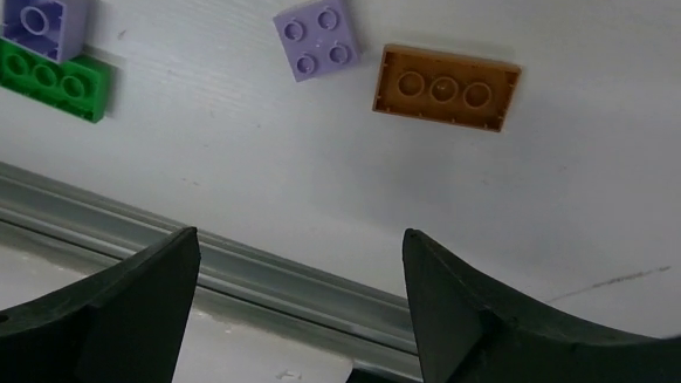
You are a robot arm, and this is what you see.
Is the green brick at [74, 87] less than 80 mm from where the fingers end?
nope
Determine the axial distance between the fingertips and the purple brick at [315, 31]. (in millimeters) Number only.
103
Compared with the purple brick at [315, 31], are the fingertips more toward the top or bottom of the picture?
bottom
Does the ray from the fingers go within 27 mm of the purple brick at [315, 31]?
yep
